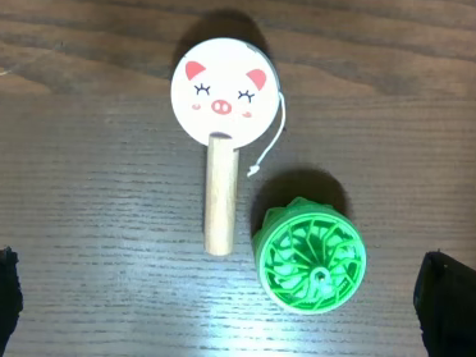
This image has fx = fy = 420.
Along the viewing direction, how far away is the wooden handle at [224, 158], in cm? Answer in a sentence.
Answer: The range from the camera to the wooden handle at [224, 158] is 19 cm.
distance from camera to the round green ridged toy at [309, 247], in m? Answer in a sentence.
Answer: From where the picture was taken, the round green ridged toy at [309, 247] is about 0.19 m away.
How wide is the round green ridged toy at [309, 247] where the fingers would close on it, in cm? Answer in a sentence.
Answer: The width of the round green ridged toy at [309, 247] is 5 cm.
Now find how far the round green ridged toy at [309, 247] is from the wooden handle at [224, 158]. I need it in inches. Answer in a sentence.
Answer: distance from the wooden handle at [224, 158] to the round green ridged toy at [309, 247] is roughly 2 in
